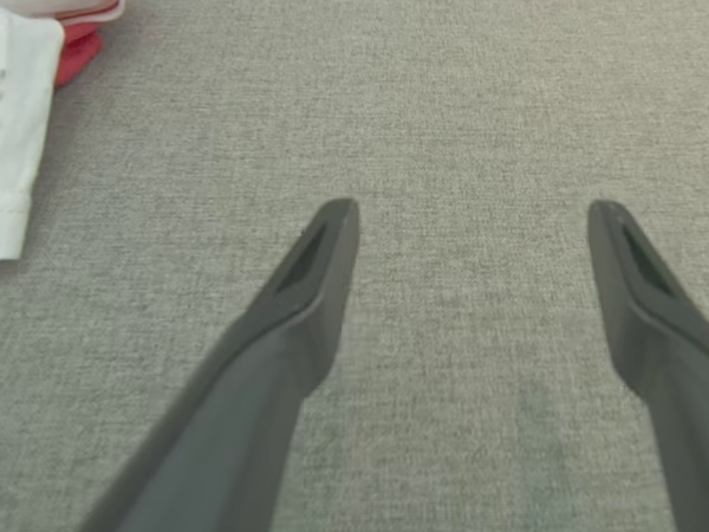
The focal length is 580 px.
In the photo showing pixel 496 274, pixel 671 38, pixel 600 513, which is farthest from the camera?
pixel 671 38

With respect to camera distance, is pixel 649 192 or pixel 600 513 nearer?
pixel 600 513

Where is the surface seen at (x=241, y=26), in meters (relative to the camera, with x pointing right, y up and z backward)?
(-0.042, 0.089, -0.215)

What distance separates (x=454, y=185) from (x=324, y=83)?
0.201ft

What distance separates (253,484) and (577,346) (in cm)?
8.9

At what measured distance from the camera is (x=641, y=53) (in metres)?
0.198

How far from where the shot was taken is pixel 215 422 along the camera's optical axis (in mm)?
73

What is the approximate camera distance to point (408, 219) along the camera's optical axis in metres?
0.159

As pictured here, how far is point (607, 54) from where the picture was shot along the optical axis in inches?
7.81

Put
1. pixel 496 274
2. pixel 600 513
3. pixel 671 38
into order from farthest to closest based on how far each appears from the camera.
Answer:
pixel 671 38, pixel 496 274, pixel 600 513

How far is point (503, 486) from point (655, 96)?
0.142 meters

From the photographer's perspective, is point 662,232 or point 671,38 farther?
point 671,38

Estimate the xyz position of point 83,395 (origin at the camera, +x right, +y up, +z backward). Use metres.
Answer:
(-0.057, -0.027, -0.138)

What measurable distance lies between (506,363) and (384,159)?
0.233 feet

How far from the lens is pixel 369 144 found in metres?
0.175

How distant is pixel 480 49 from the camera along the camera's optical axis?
0.202 m

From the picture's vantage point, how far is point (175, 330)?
144 mm

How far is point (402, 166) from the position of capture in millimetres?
170

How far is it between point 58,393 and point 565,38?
0.637ft

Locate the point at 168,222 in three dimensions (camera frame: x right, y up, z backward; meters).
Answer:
(-0.048, 0.012, -0.162)

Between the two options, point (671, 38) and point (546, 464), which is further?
point (671, 38)

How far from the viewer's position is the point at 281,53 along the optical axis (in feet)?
0.667

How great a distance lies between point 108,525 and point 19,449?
0.265 ft
